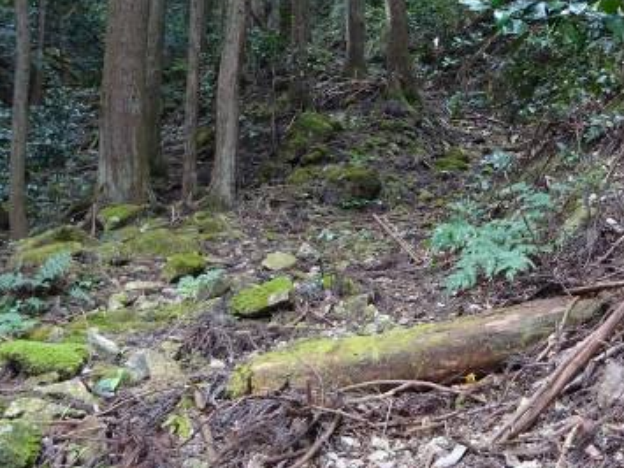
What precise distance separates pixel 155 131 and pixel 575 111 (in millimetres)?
6027

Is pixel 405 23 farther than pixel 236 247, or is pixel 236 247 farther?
pixel 405 23

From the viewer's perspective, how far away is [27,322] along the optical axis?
5928mm

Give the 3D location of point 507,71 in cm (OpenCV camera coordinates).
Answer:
(294, -245, 1098)

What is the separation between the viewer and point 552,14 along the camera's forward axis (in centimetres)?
348

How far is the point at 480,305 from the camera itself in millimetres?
5102

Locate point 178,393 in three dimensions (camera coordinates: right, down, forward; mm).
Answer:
(-709, 862, 4420)

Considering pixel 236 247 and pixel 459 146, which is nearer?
pixel 236 247

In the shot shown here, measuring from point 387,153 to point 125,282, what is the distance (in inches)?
180

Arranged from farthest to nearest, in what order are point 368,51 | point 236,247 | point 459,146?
point 368,51, point 459,146, point 236,247

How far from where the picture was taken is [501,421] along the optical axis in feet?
12.1

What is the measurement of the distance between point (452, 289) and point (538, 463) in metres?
2.12

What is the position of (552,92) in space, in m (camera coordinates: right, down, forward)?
(2.96, -1.74, 8.89)

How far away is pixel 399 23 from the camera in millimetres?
11732

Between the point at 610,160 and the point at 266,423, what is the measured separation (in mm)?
3875

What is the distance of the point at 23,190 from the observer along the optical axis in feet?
28.0

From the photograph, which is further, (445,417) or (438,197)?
(438,197)

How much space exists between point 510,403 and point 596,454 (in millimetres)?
663

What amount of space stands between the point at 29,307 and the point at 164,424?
258cm

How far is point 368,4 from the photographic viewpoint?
65.3 feet

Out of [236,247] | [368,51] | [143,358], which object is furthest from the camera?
[368,51]

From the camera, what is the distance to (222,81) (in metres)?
8.44

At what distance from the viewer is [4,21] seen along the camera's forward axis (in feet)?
54.0
